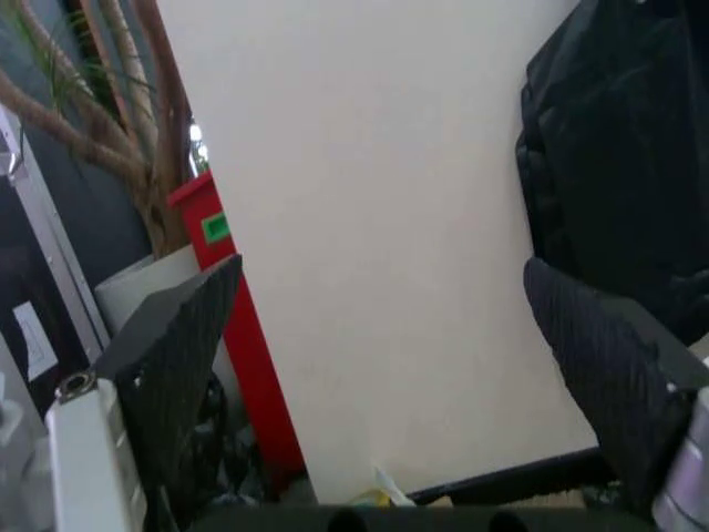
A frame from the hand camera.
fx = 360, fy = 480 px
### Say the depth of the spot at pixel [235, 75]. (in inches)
around 21.0 in

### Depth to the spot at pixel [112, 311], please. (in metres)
around 0.851 m

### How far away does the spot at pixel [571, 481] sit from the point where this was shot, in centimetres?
around 60.8 cm

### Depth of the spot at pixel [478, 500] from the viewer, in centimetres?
around 63.3 cm

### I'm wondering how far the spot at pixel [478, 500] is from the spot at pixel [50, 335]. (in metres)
around 0.864 m

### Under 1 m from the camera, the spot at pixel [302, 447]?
yes

